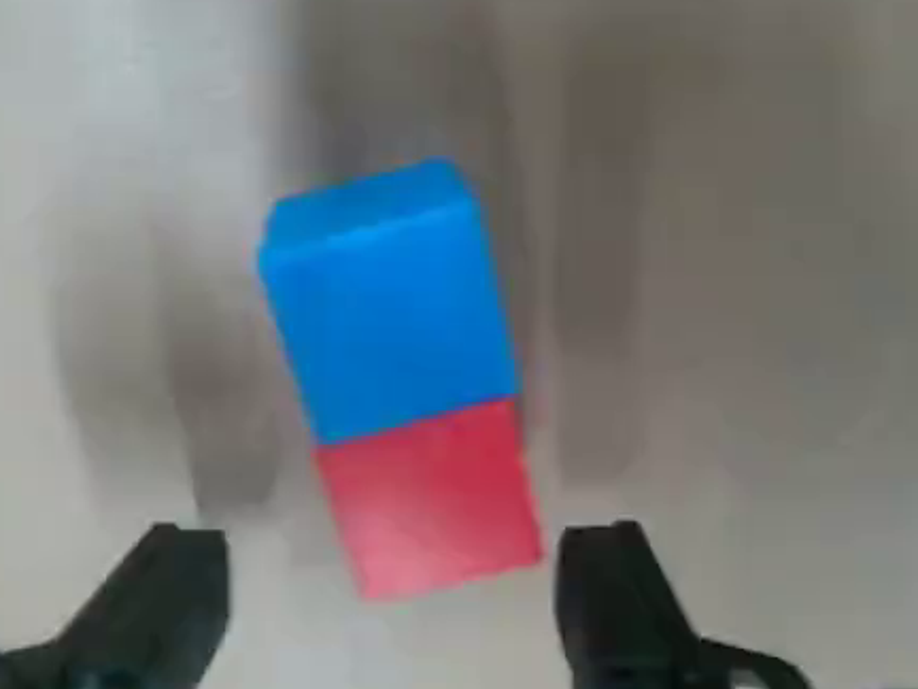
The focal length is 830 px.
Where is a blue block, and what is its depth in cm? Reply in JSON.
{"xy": [381, 300], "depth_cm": 13.0}
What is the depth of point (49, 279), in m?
0.160
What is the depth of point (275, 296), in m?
0.128
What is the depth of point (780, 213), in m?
0.169
